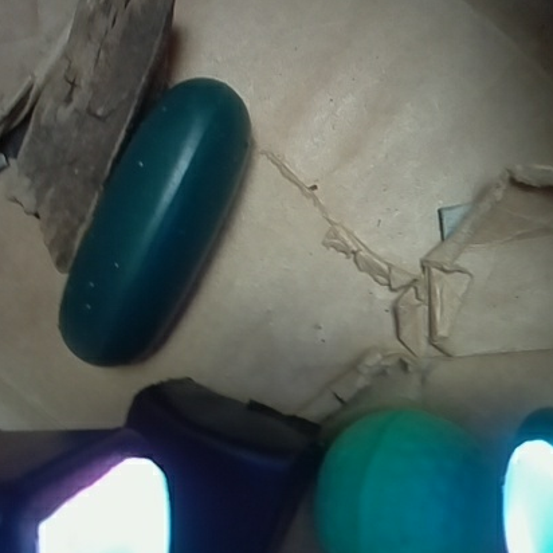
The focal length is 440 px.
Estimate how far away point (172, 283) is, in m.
0.10
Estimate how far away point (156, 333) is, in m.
0.10
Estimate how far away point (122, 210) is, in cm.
9.0
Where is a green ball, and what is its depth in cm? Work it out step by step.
Location: (406, 497)
Edges: (316, 511), (497, 511)
Span in pixels = 497 - 316 = 181 px
Actual span ≈ 3.5 cm
Distance from the camera = focal length × actual span / span in pixels = 440 × 3.5 / 181 = 8.5 cm
